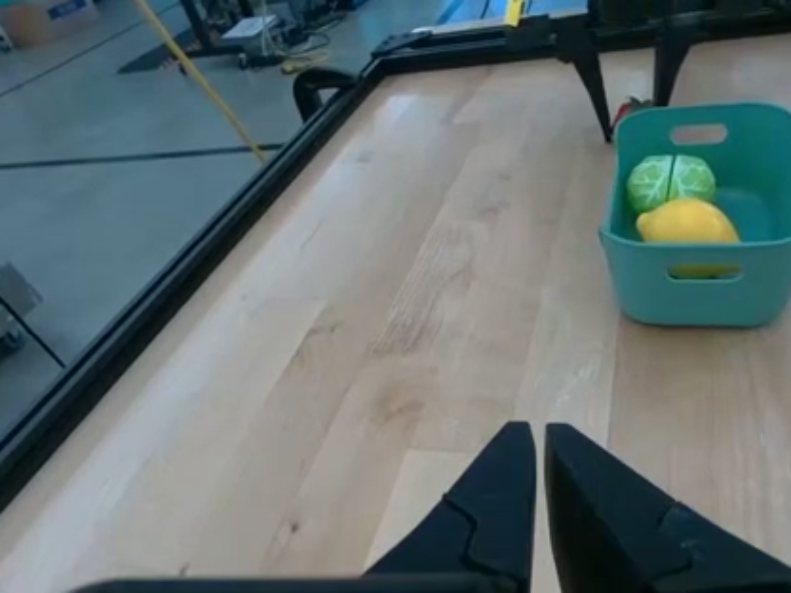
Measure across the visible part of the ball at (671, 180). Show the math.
Actual size ≈ 5.1 cm
Opposite edges: (626, 187), (713, 174)
Size in the image = sqrt((713 - 626)^2 + (187 - 174)^2) = 88 px
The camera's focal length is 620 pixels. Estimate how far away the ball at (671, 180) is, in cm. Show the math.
Distance = focal length * actual size / size in the image = 620 * 5.1 / 88 = 35.9 cm
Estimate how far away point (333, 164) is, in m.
0.572
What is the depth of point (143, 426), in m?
0.347
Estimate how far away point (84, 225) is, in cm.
277.6
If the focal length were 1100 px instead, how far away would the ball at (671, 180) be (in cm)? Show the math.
Distance = focal length * actual size / size in the image = 1100 * 5.1 / 88 = 63.8 cm
